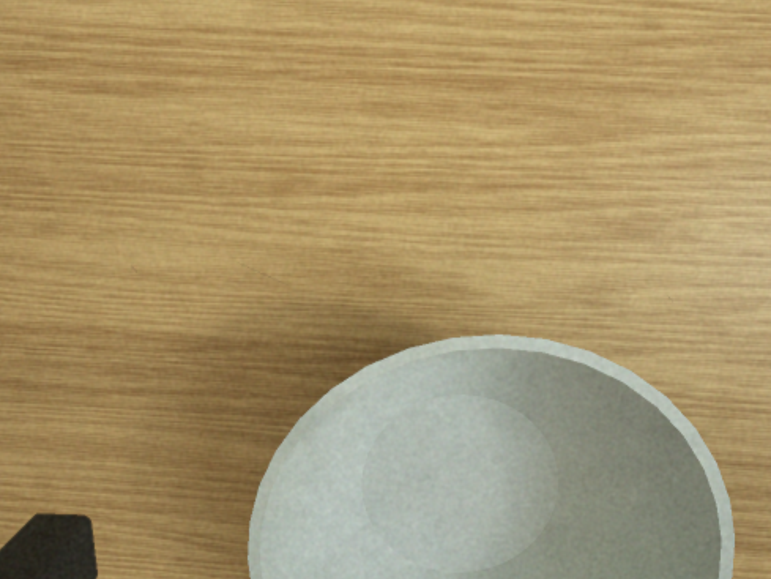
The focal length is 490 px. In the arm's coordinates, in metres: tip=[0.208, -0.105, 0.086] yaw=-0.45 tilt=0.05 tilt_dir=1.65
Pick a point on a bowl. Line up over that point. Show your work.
Bowl: at (491, 546)
Where the gripper would land: (412, 378)
Error right in the image ≈ 0.029 m
Error up in the image ≈ -0.059 m
Image right, in the arm's axes = (cos(yaw), sin(yaw)) = (cos(-0.45), sin(-0.45)) = (0.900, -0.435)
Image up, in the arm's axes = (-sin(yaw), cos(yaw)) = (0.435, 0.900)
Move = error right × image right + error up × image up = 0.029 × (0.900, -0.435) + (-0.059) × (0.435, 0.900) = (0.000, -0.066) m
Goal = tip + move = (0.208, -0.105) + (0.000, -0.066) = (0.208, -0.171) m
Distance to move = √(0.000² + (-0.066)²) = 0.066 m
Lined up before moving (within 0.02 m)? 0.066 ≥ 0.02, so no
